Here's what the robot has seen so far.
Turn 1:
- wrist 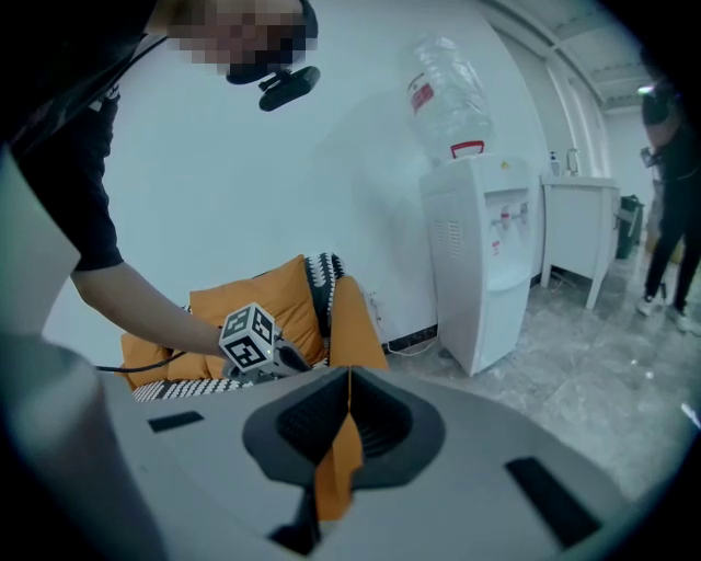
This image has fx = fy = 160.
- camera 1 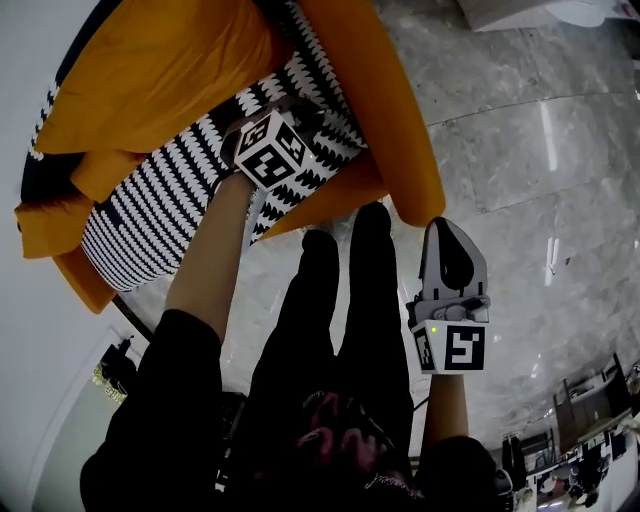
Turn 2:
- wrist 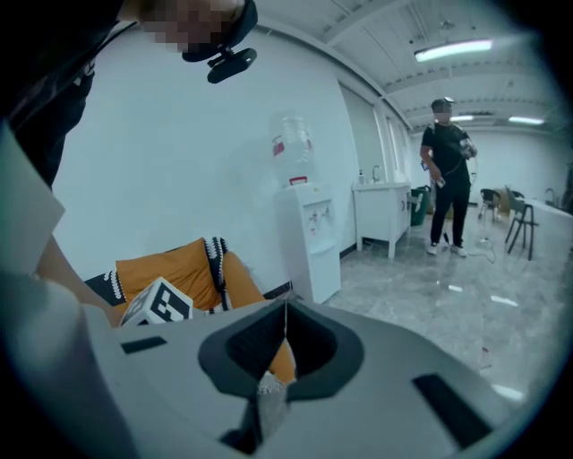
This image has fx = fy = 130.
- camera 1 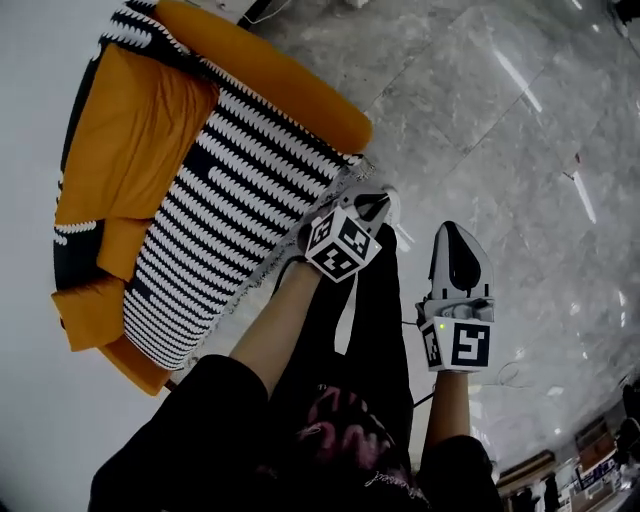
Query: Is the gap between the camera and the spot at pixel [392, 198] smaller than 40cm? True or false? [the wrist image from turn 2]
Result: false
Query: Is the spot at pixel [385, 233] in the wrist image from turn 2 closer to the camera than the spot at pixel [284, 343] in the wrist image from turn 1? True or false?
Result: false
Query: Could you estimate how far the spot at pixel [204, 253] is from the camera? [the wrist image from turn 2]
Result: 64.4cm
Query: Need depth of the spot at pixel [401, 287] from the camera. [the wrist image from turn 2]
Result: 81.3cm
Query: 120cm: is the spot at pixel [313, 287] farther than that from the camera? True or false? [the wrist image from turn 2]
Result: false
